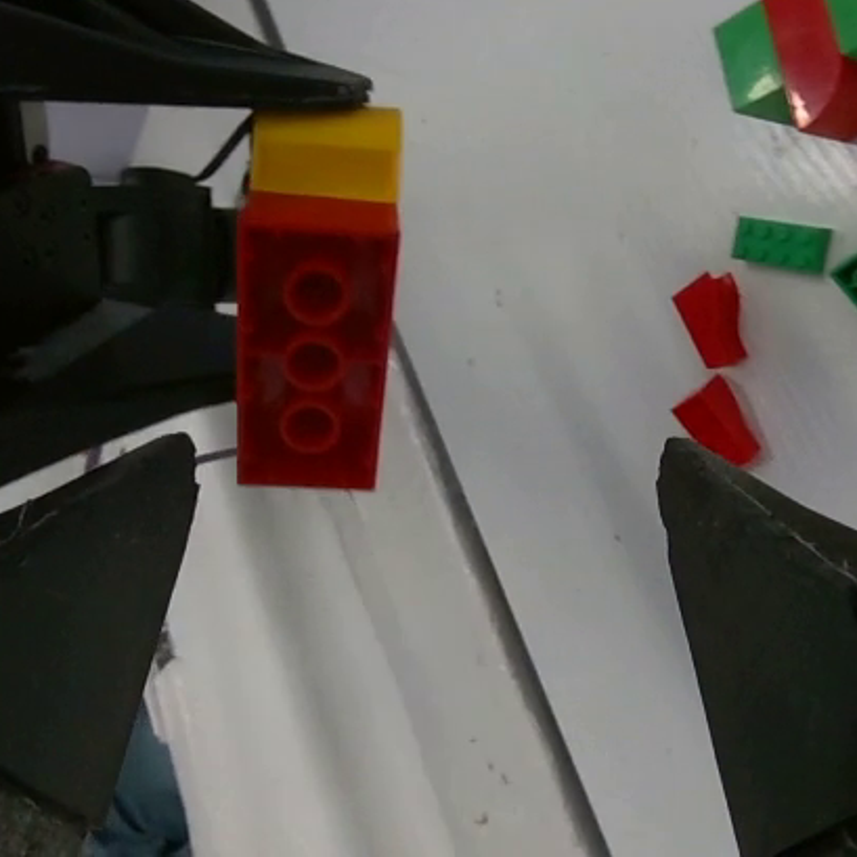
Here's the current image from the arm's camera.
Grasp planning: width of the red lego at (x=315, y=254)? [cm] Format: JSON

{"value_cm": 3.1}

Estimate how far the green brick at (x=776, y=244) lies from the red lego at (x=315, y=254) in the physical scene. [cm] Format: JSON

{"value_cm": 18.8}

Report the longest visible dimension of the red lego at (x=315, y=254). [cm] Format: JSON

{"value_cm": 6.5}

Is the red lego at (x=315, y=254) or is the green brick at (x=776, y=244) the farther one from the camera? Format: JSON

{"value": "green brick"}

